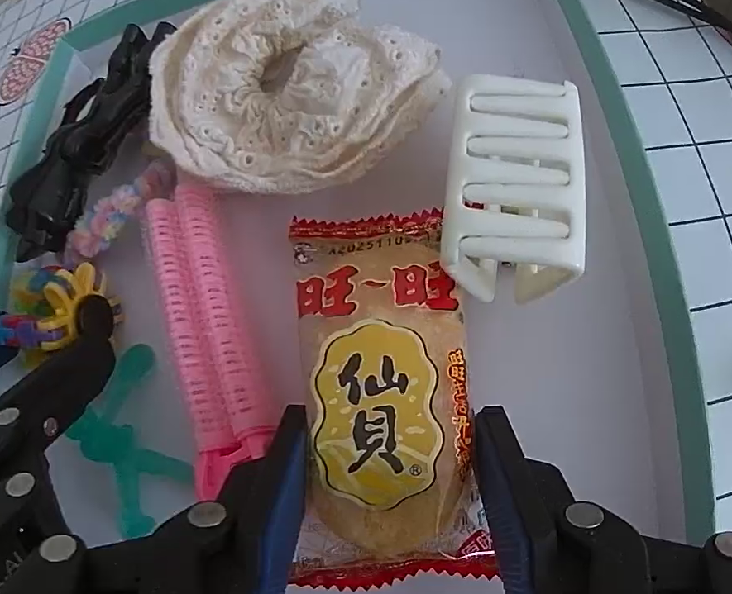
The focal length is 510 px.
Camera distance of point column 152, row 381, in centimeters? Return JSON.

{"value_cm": 15.8}

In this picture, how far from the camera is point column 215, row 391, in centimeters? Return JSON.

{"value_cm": 13.1}

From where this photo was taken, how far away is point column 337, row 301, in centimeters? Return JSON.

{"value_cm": 12.3}

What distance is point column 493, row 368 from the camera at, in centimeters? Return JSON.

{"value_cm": 13.9}

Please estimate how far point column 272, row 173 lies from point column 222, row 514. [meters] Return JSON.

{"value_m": 0.088}

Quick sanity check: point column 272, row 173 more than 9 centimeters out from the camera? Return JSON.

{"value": true}

